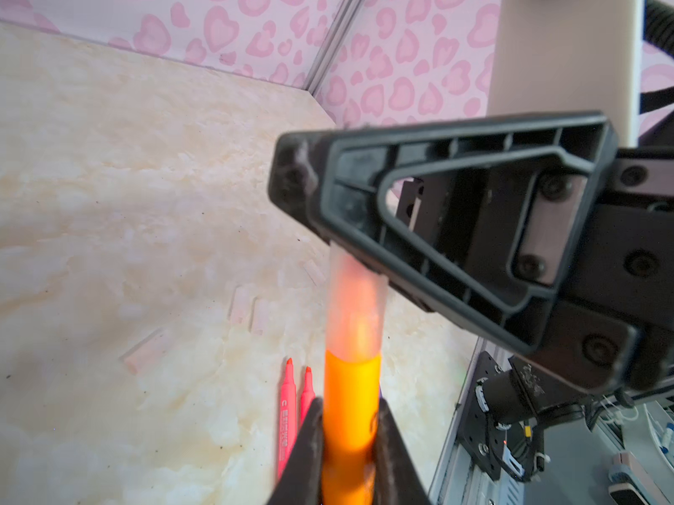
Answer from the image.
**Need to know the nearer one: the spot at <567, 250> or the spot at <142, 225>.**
spot at <567, 250>

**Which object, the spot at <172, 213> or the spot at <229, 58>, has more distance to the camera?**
spot at <229, 58>

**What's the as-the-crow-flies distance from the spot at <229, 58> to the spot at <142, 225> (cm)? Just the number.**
47.3

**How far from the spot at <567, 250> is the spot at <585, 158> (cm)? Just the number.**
2.4

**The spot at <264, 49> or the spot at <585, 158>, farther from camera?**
spot at <264, 49>

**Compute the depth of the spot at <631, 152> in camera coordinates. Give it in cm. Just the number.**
8.3

